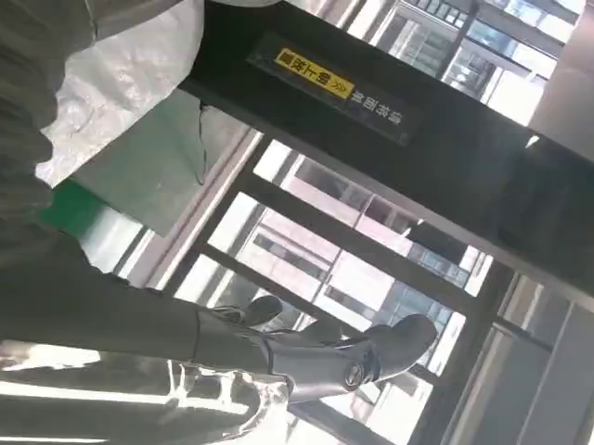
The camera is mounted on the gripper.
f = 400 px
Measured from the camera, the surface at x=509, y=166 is 0.39 meters away.
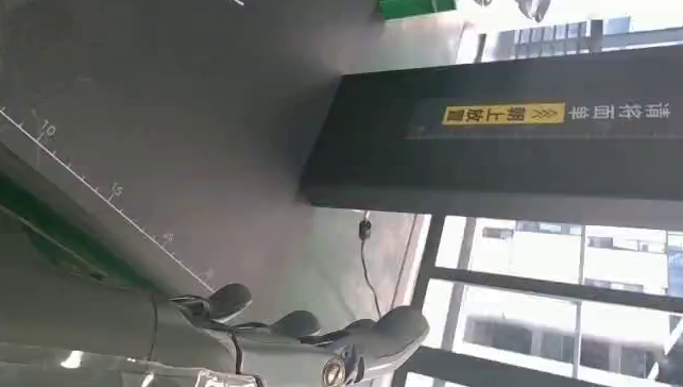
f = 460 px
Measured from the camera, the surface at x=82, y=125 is 0.22 meters away.
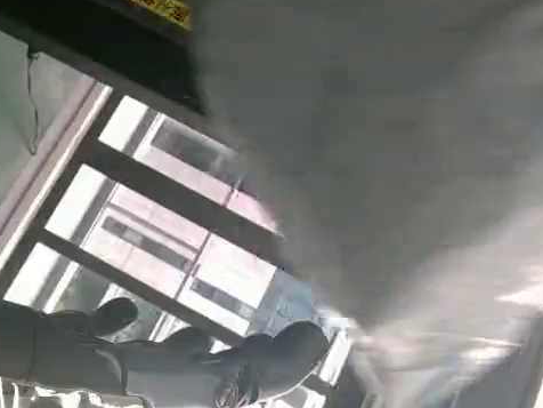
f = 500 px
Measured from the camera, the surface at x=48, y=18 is 0.38 meters away.
